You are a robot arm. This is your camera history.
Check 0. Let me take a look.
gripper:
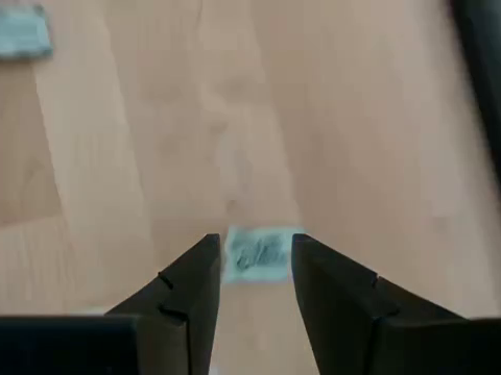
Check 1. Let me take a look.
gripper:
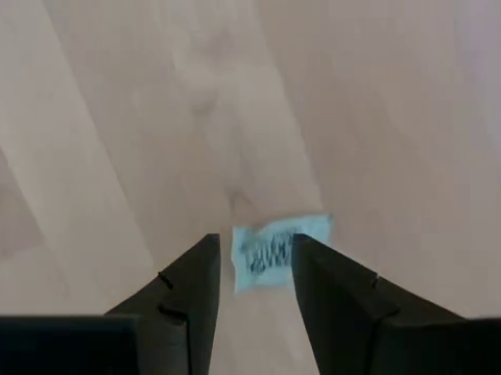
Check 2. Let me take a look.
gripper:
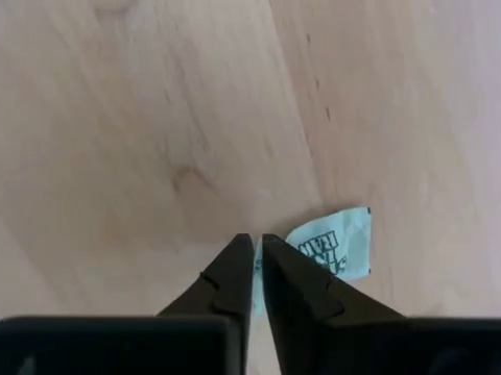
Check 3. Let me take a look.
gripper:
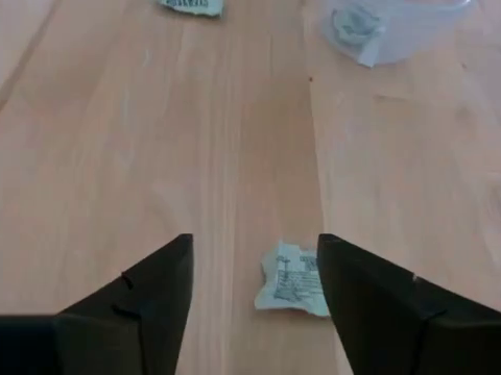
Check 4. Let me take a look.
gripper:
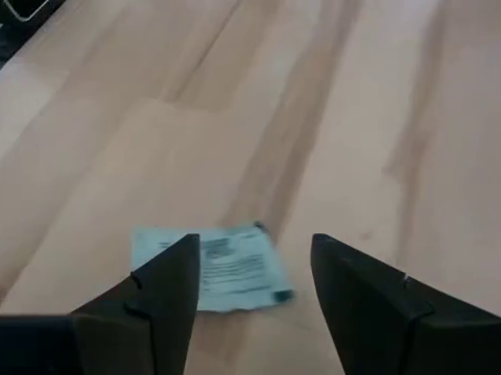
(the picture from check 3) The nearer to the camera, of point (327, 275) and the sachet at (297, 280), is point (327, 275).
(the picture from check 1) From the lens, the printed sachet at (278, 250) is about 18 centimeters away.
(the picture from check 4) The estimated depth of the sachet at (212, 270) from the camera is 13 centimeters.
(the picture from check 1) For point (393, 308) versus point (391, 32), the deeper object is point (391, 32).
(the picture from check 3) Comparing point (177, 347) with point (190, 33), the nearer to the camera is point (177, 347).
